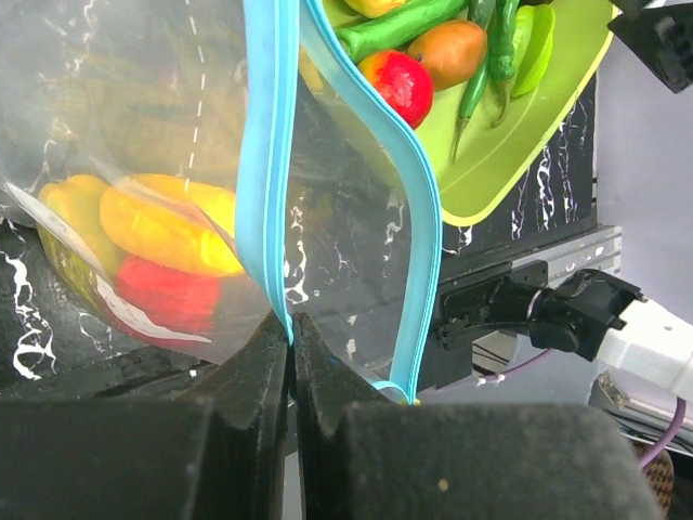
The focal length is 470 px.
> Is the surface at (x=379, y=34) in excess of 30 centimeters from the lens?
Yes.
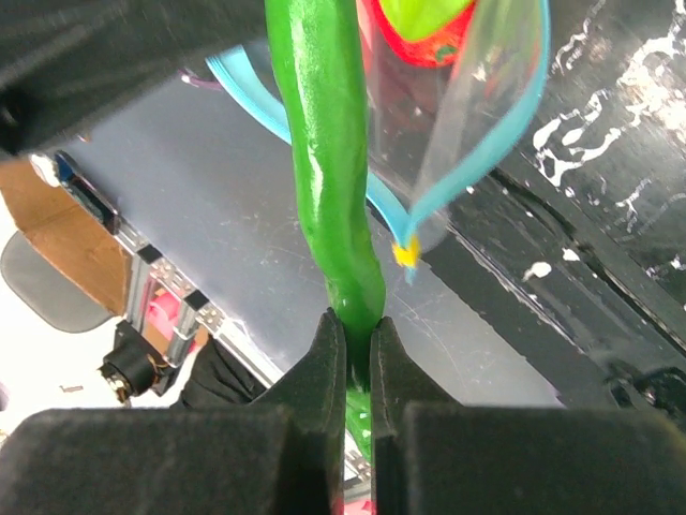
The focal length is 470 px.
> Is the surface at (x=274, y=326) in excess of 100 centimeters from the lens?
No.
